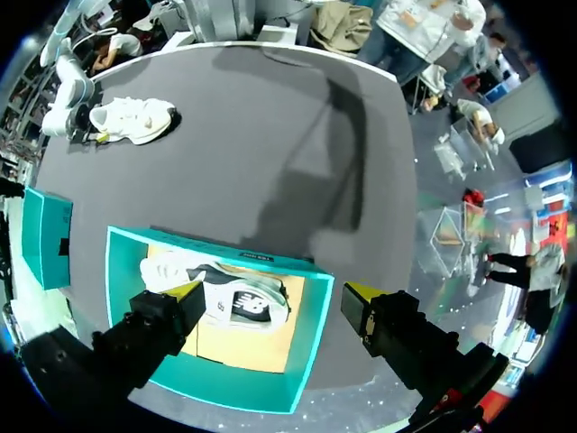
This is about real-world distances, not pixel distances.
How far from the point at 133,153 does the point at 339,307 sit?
637mm

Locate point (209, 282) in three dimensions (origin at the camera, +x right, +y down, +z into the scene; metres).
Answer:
(-0.114, 0.105, 0.273)

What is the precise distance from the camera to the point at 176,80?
1.320ft

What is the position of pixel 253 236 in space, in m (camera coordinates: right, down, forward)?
(-0.057, 0.042, 0.379)

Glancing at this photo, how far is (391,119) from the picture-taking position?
440 millimetres

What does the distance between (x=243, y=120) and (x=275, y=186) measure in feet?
0.59

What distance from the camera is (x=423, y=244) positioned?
1250 mm

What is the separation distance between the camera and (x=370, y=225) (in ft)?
1.31

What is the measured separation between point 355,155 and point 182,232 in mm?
428

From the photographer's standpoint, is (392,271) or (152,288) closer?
(152,288)

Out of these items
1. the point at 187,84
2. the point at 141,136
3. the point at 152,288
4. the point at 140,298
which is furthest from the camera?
the point at 187,84

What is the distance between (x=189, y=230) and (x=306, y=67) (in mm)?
545

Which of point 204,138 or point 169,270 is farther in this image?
point 204,138

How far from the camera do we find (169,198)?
372 millimetres

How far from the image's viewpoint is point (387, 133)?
1.415 feet

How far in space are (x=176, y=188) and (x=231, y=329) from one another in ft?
1.08

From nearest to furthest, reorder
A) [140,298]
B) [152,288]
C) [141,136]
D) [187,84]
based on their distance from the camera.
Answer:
[140,298], [152,288], [141,136], [187,84]

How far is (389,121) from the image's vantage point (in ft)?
1.44

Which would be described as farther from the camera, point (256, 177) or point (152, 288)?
point (256, 177)

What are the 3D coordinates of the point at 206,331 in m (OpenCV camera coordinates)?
(-0.168, 0.255, 0.341)

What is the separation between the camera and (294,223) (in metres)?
0.39

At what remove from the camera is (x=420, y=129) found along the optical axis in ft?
4.42

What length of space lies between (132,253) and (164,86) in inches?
19.20
